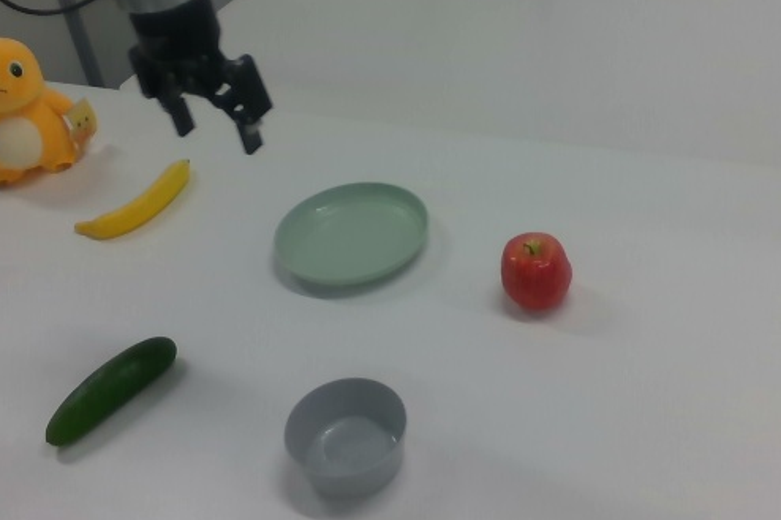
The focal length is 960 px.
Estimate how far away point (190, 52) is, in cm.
85.6
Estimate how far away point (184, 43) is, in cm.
84.9
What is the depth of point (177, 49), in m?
0.851
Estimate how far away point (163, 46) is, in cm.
85.0
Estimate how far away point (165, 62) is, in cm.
86.1
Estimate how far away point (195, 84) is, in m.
0.885
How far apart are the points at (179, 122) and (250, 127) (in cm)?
10.1
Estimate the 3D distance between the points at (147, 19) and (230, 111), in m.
0.114
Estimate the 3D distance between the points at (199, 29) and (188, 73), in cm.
5.1
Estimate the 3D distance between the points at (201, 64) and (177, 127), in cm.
11.3
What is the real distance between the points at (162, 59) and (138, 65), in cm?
8.3
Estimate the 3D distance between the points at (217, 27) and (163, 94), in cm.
9.9
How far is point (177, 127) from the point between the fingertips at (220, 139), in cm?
4.7
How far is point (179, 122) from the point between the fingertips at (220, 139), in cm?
4.8
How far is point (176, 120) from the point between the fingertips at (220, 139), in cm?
5.0
